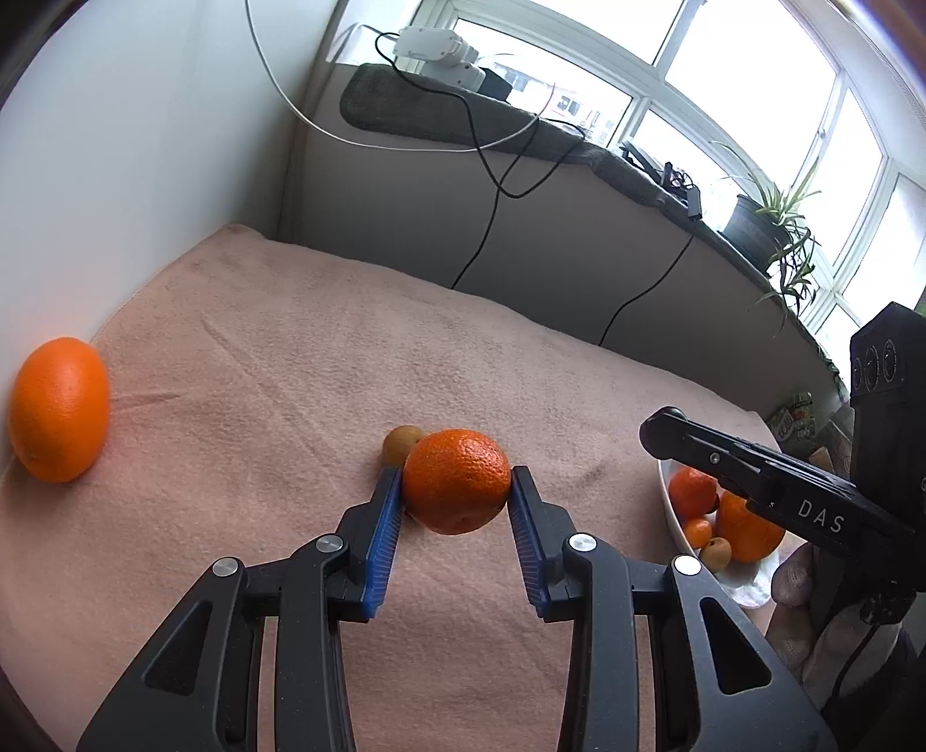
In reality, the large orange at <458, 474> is 3.4 cm wide.
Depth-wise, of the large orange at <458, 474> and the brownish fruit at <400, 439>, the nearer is the large orange.
